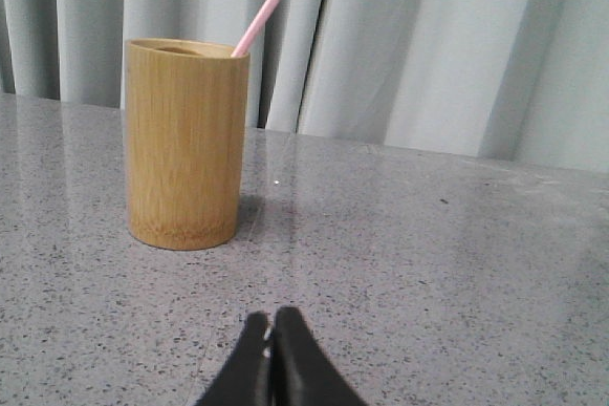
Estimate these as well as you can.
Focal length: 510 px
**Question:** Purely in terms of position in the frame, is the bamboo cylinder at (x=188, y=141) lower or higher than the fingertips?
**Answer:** Higher.

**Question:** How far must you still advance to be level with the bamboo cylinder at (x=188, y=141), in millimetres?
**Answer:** 211 millimetres.

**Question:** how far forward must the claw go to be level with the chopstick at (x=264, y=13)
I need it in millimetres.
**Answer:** 257 millimetres.

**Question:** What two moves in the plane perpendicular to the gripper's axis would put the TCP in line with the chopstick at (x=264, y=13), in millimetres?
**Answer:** Left by 9 millimetres; up by 71 millimetres.

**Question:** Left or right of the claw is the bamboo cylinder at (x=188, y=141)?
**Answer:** Left.

